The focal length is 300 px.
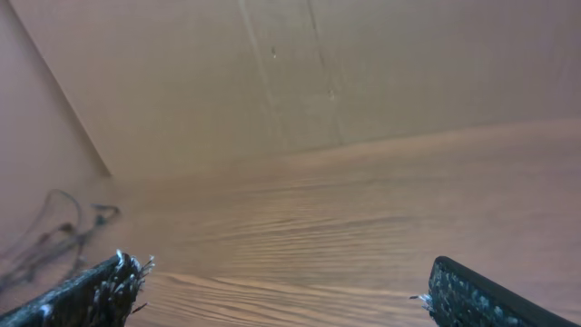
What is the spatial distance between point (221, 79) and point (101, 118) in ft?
1.529

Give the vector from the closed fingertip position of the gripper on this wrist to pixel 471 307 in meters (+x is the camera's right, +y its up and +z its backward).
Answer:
(0.047, -0.002, 0.021)

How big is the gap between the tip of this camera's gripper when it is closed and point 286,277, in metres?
0.277

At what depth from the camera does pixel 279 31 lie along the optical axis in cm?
58.7

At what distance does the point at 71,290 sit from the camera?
0.217ft

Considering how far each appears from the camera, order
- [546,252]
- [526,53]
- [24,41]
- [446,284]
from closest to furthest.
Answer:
[446,284]
[546,252]
[526,53]
[24,41]

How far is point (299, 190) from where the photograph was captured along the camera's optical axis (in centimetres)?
53.0

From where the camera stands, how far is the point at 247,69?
0.648 metres

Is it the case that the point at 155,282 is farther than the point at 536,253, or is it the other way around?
the point at 155,282

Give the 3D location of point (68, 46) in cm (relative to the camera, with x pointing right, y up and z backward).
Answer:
(-60.5, 31.8, -80.4)

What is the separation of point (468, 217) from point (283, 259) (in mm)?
231

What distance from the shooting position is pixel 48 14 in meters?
0.779

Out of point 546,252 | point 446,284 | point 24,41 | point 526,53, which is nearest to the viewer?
point 446,284

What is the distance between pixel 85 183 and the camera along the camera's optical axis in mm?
991

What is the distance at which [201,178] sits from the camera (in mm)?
729

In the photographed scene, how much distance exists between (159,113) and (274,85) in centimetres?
35.5

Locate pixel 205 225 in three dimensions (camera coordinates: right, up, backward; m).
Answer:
(-0.145, -0.112, -0.518)

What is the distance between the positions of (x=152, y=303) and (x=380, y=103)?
510mm

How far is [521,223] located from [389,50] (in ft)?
1.159

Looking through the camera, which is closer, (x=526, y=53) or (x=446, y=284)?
(x=446, y=284)

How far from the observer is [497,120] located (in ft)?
1.718

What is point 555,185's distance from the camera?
1.153 ft

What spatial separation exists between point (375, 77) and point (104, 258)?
598 millimetres

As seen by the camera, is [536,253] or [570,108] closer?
[536,253]

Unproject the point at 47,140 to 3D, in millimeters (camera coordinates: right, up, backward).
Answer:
(-747, 67, -905)

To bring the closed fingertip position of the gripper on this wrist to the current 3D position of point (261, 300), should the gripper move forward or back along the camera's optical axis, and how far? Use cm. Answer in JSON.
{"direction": "forward", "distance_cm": 23.7}

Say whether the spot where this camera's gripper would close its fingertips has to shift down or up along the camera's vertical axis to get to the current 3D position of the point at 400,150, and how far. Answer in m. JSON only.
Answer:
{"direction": "up", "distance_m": 0.057}
